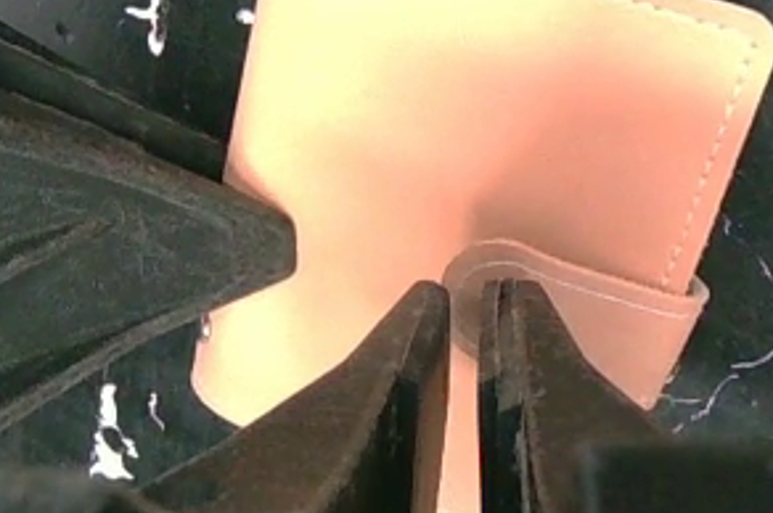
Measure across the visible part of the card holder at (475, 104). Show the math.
Real span ≈ 7.9 cm
Opposite edges: (231, 150), (700, 283)
Span in pixels = √((700 - 231)² + (283 - 150)²) = 487 px
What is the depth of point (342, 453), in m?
0.083
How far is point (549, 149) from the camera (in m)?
0.154
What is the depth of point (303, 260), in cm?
17.6
